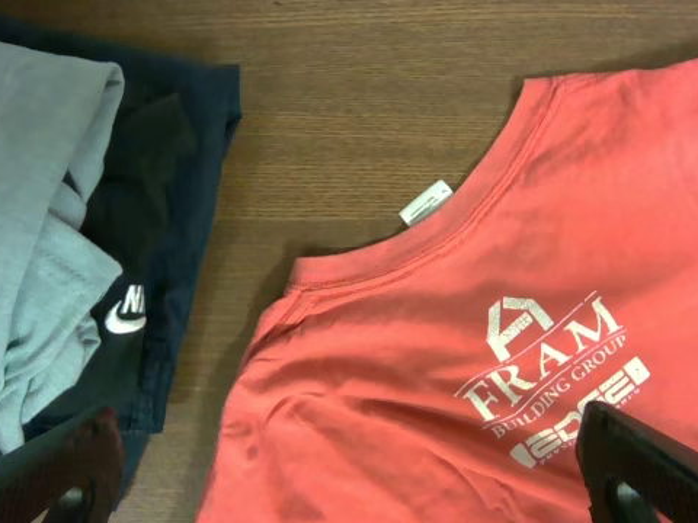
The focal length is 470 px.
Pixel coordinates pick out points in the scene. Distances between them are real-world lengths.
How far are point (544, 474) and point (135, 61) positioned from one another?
323 mm

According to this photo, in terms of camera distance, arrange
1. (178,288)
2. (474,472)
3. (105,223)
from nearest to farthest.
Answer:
(105,223) → (178,288) → (474,472)

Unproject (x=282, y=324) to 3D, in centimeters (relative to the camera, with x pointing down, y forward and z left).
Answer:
(3.7, 27.5, 3.8)

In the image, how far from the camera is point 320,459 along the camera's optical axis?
0.274 m

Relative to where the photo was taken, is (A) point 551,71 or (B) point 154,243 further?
(A) point 551,71

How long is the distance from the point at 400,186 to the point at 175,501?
9.02 inches

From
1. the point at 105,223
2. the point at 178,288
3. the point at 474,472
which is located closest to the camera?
the point at 105,223

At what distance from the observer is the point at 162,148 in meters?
0.233

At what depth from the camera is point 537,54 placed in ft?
0.932

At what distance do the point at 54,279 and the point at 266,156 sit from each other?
0.433 ft

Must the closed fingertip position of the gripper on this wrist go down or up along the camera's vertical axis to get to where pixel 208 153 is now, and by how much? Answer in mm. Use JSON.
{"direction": "up", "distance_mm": 90}

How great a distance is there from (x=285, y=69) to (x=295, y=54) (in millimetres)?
11

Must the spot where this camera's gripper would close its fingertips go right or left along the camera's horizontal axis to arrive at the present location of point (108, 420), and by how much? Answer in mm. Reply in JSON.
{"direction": "left", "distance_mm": 46}

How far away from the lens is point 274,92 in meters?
0.283

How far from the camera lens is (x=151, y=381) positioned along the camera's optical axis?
9.82 inches

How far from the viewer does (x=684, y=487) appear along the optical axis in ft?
0.216

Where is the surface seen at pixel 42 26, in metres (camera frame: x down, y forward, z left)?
(-0.142, 0.283, 0.185)

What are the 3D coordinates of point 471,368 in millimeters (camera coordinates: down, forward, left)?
(63, 278, -72)

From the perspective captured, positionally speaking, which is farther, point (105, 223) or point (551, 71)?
point (551, 71)

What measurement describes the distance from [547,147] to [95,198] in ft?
0.817

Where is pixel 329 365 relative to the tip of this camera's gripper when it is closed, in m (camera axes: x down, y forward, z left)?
(0.027, 0.180, 0.011)

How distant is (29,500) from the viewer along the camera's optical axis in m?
0.069

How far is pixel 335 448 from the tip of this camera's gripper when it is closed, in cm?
19.5

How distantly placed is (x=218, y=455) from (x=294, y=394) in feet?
0.182

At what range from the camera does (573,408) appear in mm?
277

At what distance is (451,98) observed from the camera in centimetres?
28.3

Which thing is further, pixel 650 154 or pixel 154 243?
pixel 650 154
